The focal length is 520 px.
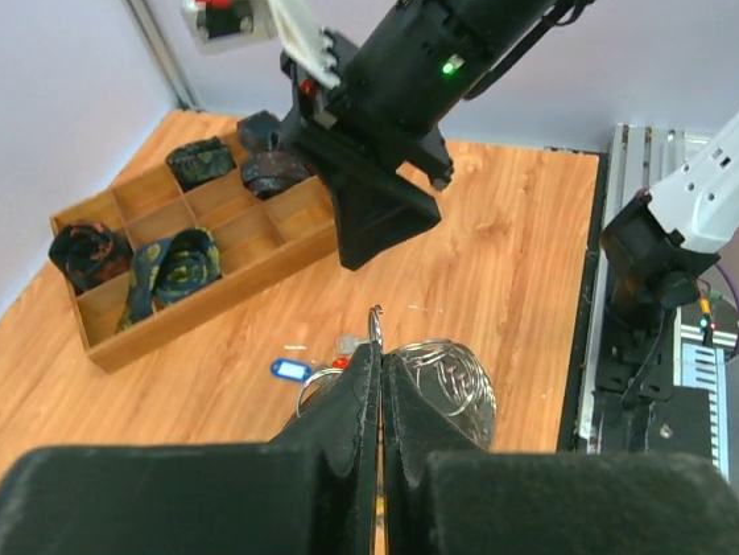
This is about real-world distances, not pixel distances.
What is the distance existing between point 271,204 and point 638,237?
1.417 feet

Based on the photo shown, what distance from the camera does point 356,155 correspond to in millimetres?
260

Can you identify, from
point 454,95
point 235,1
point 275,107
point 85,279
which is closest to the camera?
point 235,1

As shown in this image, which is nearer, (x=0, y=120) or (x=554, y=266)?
(x=554, y=266)

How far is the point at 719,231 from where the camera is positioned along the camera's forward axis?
40.6cm

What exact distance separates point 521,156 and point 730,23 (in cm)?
27.3

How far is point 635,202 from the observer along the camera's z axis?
45.7 cm

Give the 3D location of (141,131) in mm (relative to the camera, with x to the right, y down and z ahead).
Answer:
(-383, -245, 880)

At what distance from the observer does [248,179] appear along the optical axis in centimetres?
65.4

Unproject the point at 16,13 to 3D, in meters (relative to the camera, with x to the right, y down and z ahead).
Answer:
(-0.442, -0.330, 0.662)

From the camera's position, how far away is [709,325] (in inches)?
20.57

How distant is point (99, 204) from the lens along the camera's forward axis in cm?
72.9

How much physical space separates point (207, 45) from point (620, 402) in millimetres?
472

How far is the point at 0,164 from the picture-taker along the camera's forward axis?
2.197 ft

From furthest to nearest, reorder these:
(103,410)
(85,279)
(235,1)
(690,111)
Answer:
(690,111) → (85,279) → (103,410) → (235,1)

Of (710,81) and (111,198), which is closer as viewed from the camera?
(710,81)

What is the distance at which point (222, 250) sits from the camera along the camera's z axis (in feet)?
2.242

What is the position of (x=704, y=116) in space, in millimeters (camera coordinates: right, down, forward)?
(449, -215, 680)

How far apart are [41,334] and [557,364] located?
0.626 metres

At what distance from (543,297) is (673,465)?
1.884ft

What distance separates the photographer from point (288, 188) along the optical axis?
674mm

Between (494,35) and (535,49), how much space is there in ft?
1.669
